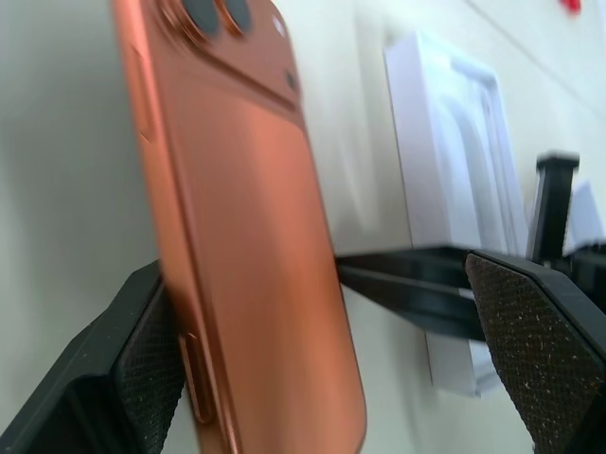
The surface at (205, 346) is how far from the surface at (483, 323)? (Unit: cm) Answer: Approximately 6.8 cm.
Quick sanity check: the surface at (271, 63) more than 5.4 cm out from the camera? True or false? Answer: True.
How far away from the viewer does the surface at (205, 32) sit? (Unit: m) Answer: Approximately 0.089 m.
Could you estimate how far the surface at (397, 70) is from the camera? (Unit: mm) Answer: Approximately 217 mm.
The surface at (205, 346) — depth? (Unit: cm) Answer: Approximately 6.8 cm.
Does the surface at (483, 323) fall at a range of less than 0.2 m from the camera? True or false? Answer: True.
